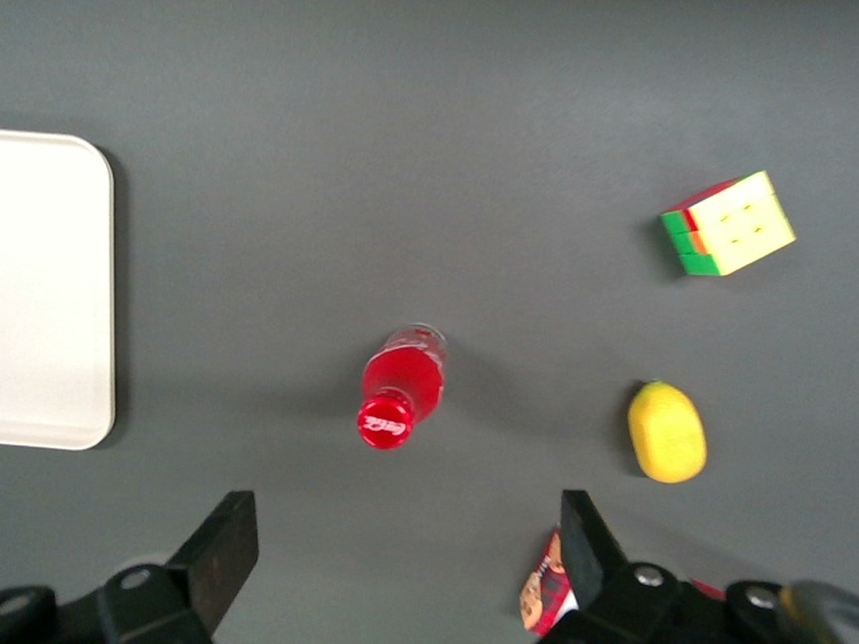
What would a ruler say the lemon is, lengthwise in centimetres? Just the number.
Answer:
8.0
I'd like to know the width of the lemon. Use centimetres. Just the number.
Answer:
5.3
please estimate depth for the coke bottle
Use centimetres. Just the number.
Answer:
31.2
